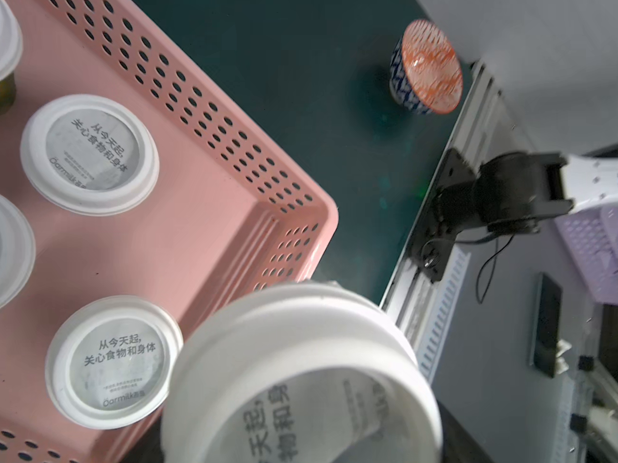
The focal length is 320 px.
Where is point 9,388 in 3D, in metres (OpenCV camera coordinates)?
(-0.202, 0.099, 0.212)

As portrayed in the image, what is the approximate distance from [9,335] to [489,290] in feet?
1.87

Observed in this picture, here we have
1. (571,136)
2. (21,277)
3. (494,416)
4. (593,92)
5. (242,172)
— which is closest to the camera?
(21,277)

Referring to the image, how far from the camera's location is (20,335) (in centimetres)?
21.8

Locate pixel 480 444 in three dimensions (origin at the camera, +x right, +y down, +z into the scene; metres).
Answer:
(0.243, 0.282, 0.452)

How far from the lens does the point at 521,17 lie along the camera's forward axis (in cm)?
50.3

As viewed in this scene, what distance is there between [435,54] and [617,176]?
0.822 feet

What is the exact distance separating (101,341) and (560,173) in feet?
1.47

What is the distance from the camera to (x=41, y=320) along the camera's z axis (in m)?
0.23

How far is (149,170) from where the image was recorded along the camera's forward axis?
0.20m

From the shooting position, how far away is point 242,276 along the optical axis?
0.999 feet

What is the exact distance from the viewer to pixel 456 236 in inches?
18.33

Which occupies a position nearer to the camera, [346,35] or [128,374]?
[128,374]

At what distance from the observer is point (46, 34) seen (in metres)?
0.25

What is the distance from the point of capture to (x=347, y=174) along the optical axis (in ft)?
1.28

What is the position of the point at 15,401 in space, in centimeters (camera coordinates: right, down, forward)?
(-19.8, 10.8, 21.3)

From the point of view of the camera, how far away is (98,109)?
19.5 cm

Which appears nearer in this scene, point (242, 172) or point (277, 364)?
point (277, 364)

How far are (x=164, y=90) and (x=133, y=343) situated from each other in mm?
181

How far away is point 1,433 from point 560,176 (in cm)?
52.7

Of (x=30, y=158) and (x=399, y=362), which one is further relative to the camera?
(x=30, y=158)

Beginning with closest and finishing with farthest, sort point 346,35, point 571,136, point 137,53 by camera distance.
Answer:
1. point 137,53
2. point 346,35
3. point 571,136

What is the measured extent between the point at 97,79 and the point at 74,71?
1.5cm
